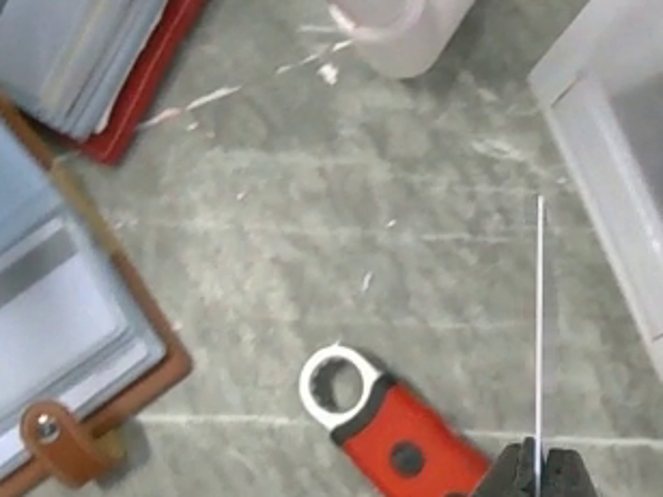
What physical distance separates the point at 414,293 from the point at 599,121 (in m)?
0.102

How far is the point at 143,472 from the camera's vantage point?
1.304 feet

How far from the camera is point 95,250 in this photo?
40.8 cm

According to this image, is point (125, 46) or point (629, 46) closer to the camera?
point (629, 46)

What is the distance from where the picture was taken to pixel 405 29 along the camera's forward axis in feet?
1.094

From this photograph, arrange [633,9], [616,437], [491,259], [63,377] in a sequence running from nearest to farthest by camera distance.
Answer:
1. [633,9]
2. [616,437]
3. [491,259]
4. [63,377]

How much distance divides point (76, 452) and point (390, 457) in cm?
12.0

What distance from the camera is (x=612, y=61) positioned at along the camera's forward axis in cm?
31.6

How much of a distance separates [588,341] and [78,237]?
0.679 feet

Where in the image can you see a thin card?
(539, 323)

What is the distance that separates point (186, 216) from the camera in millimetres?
409

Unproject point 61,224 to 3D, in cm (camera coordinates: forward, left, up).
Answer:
(41.4, 10.3, 0.8)

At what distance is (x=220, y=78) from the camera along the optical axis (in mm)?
413

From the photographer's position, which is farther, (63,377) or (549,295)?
(63,377)

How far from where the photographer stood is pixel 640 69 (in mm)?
333

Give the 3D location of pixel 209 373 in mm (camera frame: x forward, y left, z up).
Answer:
(394, 46, -50)

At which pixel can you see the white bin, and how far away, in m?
(610, 216), 0.309 m

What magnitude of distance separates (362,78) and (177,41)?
78mm

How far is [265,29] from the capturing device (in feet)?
1.343
